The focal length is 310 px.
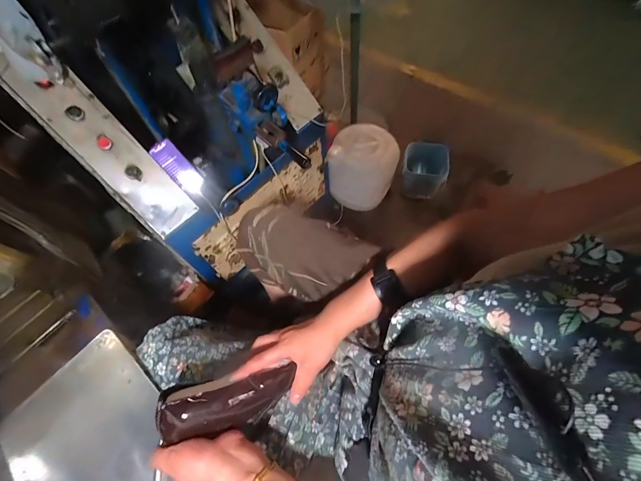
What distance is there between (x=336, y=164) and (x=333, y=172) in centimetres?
4.2

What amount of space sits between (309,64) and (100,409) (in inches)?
54.67

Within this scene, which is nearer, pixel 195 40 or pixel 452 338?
pixel 452 338

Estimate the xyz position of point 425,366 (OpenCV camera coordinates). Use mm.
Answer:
(89, 108, 260)

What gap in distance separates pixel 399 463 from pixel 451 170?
1.64 meters

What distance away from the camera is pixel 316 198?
4.449ft

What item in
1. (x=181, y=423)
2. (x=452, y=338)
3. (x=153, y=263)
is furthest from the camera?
(x=153, y=263)

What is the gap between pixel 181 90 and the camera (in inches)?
39.40

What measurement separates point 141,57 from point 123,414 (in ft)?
3.15

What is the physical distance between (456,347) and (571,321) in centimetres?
8.9

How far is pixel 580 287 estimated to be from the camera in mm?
179

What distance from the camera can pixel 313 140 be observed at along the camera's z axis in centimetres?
107.3

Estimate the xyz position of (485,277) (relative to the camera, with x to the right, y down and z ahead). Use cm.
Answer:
(14.7, 3.3, 27.0)

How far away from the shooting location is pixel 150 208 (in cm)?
81.9

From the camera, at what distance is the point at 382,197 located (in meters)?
1.54

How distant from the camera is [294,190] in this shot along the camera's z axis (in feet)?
3.73

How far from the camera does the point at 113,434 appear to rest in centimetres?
49.6

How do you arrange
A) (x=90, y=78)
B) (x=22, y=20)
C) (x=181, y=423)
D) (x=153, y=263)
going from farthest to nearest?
1. (x=153, y=263)
2. (x=90, y=78)
3. (x=22, y=20)
4. (x=181, y=423)

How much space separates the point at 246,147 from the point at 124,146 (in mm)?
305

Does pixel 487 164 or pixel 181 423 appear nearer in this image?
pixel 181 423

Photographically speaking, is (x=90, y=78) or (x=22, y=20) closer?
(x=22, y=20)

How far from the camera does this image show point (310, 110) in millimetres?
1029

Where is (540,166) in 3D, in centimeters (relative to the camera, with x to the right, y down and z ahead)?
(111.6, -37.6, 154.1)
